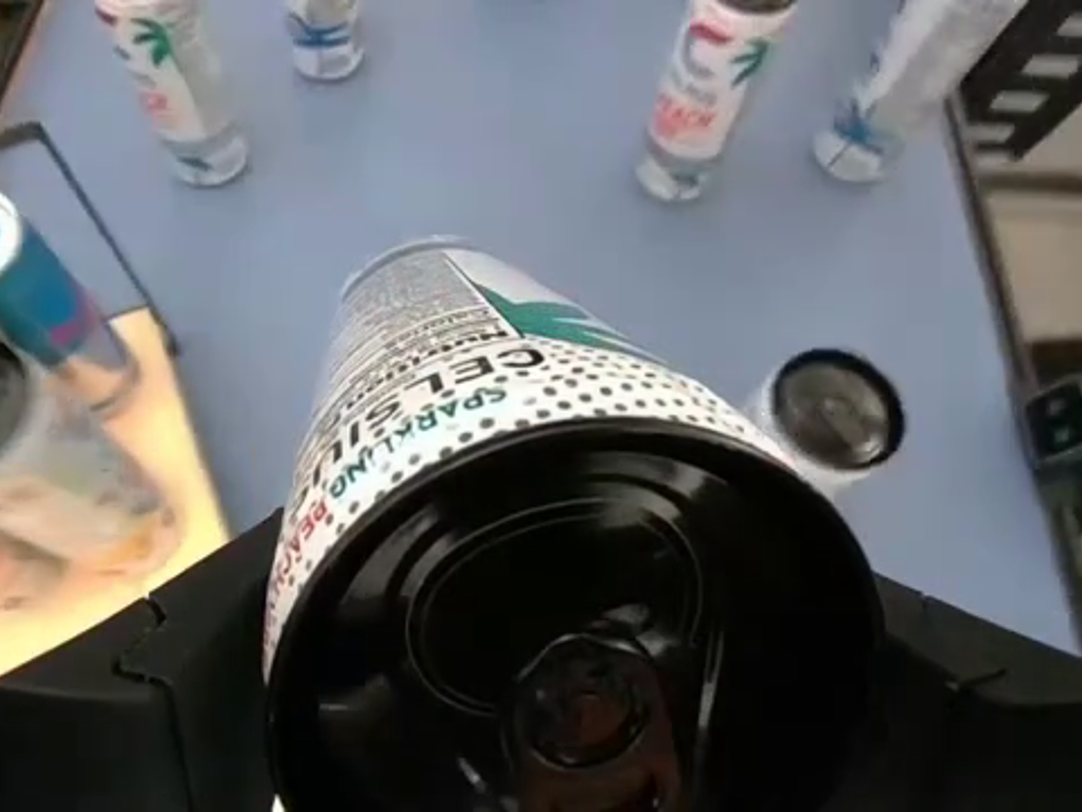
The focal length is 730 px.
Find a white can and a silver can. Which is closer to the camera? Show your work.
White can: at (174, 75), depth ≈ 44.3 cm
Silver can: at (826, 407), depth ≈ 31.3 cm
Depths: 31.3 < 44.3
Closer: silver can
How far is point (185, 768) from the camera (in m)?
0.06
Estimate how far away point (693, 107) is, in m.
0.46
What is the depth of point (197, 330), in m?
0.49
